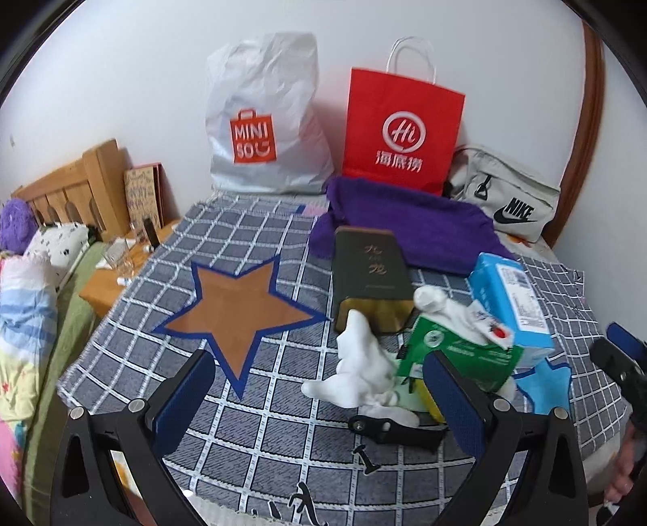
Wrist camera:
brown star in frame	True.
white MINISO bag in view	True.
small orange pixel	Not found.
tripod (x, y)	Not in frame.
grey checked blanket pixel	[258, 409]
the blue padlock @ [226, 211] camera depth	Not in this picture.
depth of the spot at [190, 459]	5.9 inches.
